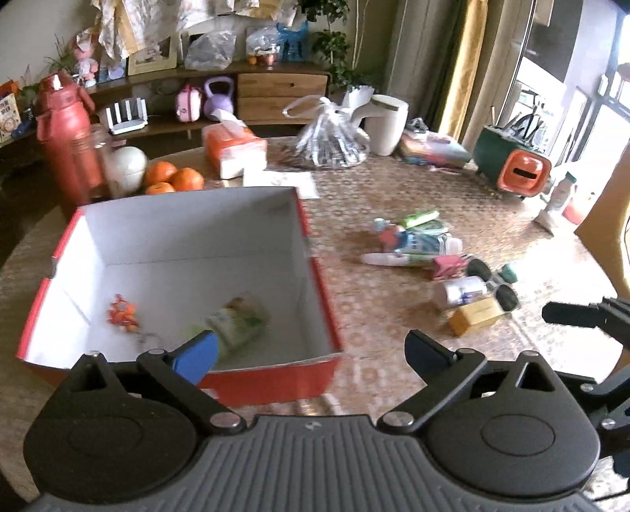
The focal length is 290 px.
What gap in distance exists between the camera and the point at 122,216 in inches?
11.98

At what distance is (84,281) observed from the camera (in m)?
0.283

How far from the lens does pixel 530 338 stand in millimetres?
346

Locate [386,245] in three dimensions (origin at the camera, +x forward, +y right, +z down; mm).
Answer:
(435, 112, -26)

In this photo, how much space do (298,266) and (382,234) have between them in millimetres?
158

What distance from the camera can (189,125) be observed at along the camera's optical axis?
57.66 inches

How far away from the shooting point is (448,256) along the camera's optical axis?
0.401 metres

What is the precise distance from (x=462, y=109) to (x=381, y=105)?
3.988 ft

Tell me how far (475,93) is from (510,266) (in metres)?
1.459

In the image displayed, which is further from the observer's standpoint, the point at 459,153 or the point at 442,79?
the point at 442,79

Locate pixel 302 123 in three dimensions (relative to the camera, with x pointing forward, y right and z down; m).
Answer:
(1.601, -0.055, -0.816)

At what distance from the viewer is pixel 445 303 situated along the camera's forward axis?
348mm

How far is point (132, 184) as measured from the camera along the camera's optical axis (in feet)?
1.446

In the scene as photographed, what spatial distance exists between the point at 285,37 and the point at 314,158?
1.449 m

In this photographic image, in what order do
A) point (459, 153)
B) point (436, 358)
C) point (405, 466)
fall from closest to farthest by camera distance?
point (405, 466) → point (436, 358) → point (459, 153)

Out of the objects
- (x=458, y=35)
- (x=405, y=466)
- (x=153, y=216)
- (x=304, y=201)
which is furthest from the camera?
(x=458, y=35)

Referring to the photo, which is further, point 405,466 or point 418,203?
point 418,203

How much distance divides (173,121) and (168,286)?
158.7cm

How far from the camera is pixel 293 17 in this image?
4.134 feet

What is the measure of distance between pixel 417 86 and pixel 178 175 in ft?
5.213

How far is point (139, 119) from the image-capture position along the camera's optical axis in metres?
1.430

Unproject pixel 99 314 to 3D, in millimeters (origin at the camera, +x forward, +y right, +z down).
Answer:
(298, -267, 65)

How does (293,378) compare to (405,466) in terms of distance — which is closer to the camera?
(405,466)
